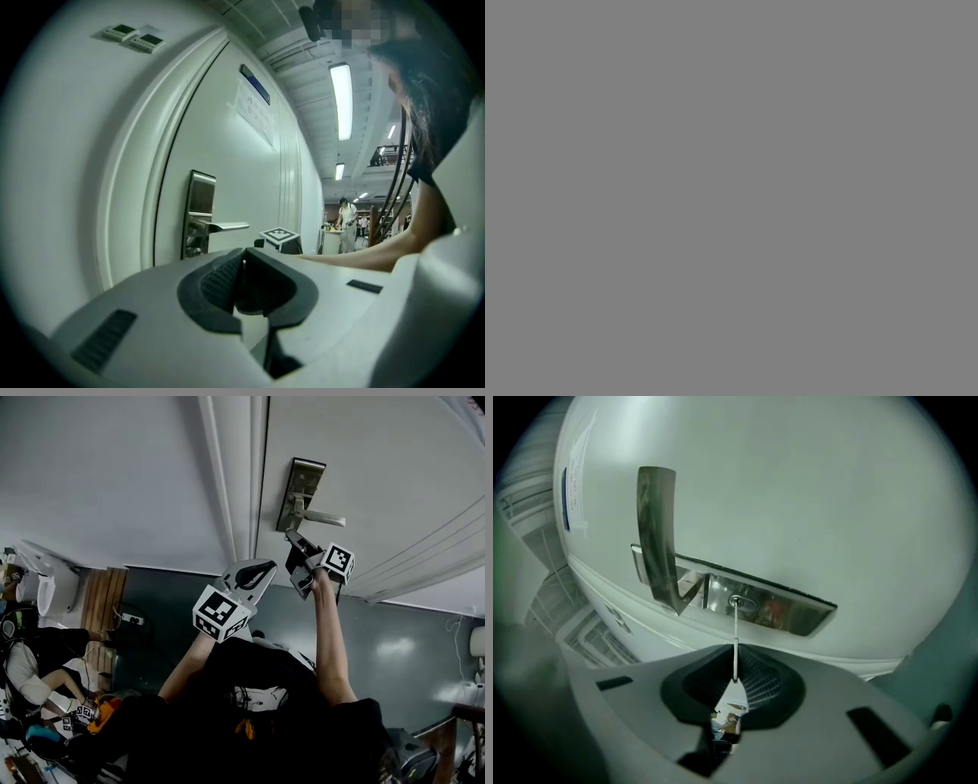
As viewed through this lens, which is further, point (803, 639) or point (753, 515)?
point (803, 639)

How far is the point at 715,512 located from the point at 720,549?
0.040m

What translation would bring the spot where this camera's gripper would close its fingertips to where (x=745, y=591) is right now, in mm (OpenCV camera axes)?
(19, -50, 30)

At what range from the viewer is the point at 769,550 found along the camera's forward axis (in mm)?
112

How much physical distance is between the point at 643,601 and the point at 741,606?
0.781ft

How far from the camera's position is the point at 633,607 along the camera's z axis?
247 millimetres

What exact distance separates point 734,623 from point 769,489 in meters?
0.188

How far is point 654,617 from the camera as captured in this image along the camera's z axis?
24.2 centimetres

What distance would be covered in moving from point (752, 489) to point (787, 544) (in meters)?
0.063

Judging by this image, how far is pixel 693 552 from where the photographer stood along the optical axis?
0.431ft

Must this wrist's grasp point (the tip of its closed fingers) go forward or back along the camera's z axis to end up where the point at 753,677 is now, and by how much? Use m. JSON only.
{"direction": "back", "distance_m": 0.030}

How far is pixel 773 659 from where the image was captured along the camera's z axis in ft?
0.230

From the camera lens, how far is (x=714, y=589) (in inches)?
5.68

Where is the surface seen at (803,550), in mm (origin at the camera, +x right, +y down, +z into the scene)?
(69, -39, 103)

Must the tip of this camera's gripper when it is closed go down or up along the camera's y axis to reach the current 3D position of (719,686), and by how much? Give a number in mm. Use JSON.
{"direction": "down", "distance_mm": 31}

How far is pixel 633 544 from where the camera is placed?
0.143 m

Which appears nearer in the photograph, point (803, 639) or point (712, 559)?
point (712, 559)

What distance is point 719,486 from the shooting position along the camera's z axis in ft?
0.285

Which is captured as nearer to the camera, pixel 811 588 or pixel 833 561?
pixel 833 561

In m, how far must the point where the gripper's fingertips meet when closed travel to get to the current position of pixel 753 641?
0.123

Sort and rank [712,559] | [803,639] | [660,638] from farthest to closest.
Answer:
[660,638], [803,639], [712,559]

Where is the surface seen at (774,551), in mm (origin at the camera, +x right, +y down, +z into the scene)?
(40, -38, 112)

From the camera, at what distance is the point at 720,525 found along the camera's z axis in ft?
0.358

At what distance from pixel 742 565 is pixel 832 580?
0.357 feet

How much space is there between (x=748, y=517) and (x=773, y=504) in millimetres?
26

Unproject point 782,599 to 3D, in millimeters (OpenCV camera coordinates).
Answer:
(56, 12, 132)

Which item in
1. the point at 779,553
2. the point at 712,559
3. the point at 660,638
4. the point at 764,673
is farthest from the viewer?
the point at 660,638
